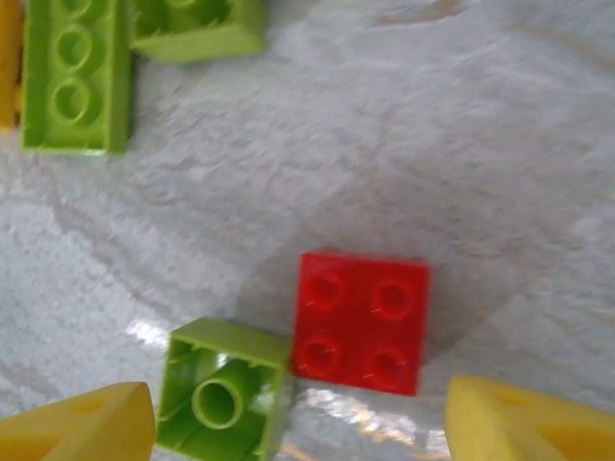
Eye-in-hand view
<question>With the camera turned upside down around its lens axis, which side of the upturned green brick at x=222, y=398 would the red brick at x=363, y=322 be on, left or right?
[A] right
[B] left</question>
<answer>B</answer>
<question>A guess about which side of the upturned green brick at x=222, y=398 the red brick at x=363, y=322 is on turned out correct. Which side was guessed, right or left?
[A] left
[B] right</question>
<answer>B</answer>
